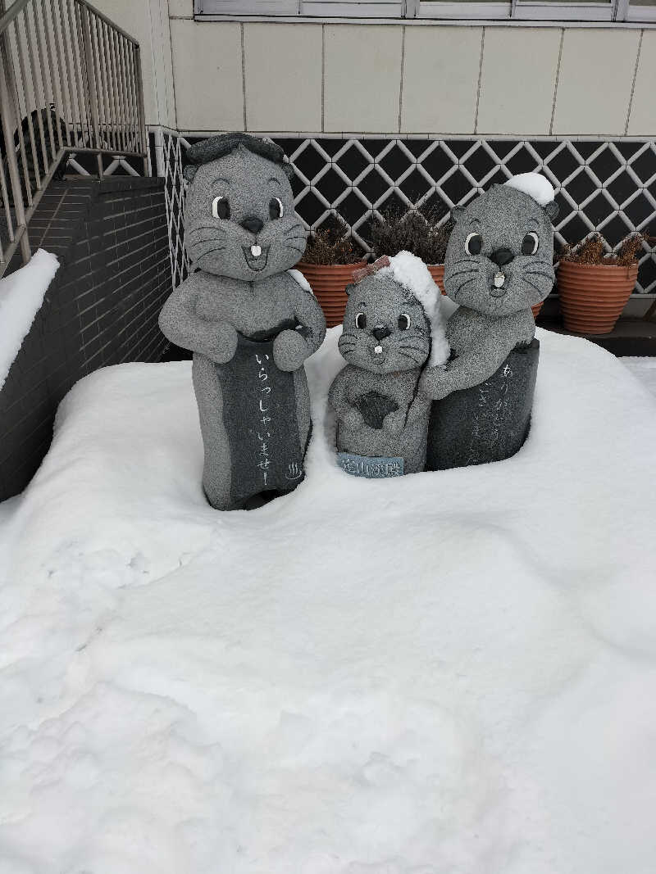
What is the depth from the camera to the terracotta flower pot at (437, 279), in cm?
421.5
